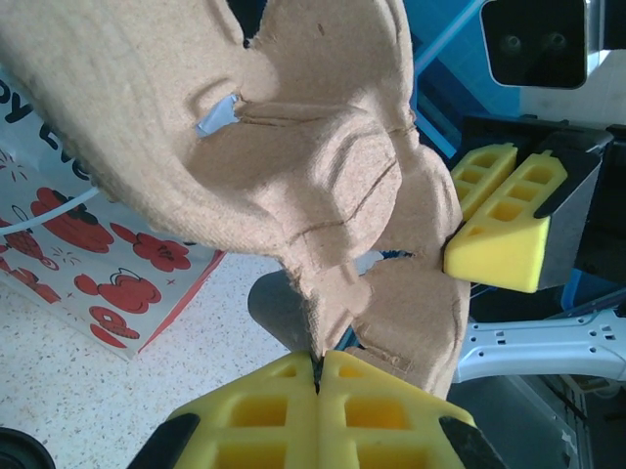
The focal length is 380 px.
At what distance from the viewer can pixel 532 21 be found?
154mm

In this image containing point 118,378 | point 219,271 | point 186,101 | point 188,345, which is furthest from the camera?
point 219,271

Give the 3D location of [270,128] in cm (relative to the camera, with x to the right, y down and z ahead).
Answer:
(-1.0, -2.6, 9.2)

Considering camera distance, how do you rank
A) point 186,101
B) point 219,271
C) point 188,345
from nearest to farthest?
point 186,101 → point 188,345 → point 219,271

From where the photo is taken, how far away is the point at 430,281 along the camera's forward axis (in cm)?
15.1

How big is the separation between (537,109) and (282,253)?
17.2cm

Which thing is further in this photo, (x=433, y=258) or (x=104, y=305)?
(x=104, y=305)

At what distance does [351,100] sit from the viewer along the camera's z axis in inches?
3.99

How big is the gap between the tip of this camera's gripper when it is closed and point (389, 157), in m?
0.057

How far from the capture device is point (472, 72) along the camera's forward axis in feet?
1.888

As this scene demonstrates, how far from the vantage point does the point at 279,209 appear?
0.080m

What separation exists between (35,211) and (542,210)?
0.291 metres

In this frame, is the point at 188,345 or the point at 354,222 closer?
the point at 354,222

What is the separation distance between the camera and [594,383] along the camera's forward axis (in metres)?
0.929

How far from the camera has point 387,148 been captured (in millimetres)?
96

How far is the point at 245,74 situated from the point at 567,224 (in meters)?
0.131

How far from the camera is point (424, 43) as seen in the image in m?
0.585

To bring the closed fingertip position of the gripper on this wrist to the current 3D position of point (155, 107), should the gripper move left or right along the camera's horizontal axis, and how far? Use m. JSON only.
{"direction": "left", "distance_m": 0.025}

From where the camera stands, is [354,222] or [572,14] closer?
[354,222]

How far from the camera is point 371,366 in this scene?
3.16 inches

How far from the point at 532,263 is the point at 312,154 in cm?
10.8

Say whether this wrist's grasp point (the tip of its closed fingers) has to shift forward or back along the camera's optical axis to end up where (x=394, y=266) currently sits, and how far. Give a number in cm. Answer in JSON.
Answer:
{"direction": "forward", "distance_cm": 5.9}

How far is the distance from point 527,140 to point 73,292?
348 millimetres

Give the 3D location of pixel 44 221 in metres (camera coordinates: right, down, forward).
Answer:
(-0.180, -0.008, 0.253)

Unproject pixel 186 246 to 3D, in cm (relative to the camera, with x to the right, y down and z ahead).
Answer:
(-8.1, 0.8, 24.4)

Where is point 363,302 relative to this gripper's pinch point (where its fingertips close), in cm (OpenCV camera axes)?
(1.9, -0.7, 5.8)

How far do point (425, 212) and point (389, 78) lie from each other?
0.053 meters
